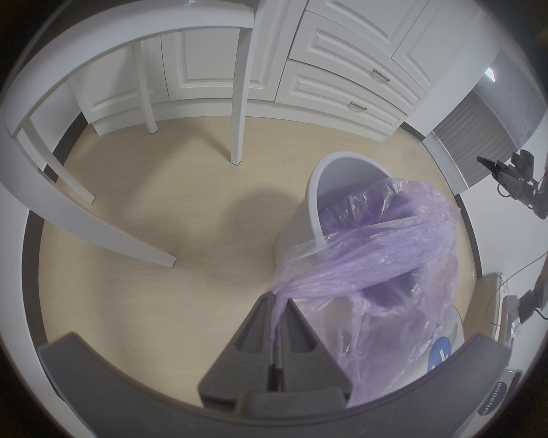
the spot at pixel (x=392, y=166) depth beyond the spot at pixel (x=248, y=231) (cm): 34.3
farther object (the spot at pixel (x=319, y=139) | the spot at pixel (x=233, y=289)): spot at pixel (x=319, y=139)
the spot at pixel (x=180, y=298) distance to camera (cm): 25.7
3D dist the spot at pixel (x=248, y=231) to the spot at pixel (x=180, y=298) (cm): 22.3
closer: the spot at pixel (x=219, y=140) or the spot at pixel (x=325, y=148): spot at pixel (x=219, y=140)
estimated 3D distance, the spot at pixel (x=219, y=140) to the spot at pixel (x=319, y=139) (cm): 42.9
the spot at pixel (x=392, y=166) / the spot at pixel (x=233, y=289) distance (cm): 101.6
